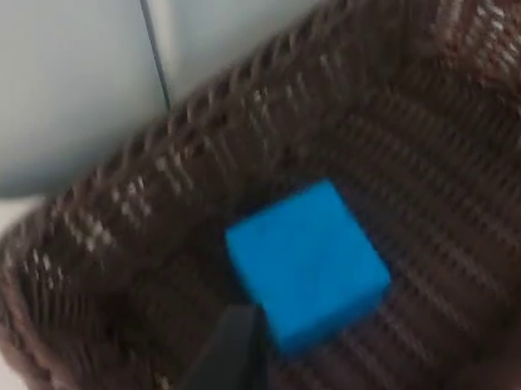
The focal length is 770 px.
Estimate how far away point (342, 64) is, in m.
0.37
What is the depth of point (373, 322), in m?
0.35
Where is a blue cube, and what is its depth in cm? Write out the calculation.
Pixel: (304, 258)
Opposite edges: (251, 298), (364, 234)
Size in pixels = √((364 − 251)² + (298 − 234)²) = 130 px
Physical size ≈ 5.2 cm
Distance = focal length × physical size ÷ size in pixels = 770 × 5.2 ÷ 130 = 30.8 cm
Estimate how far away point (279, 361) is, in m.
0.34
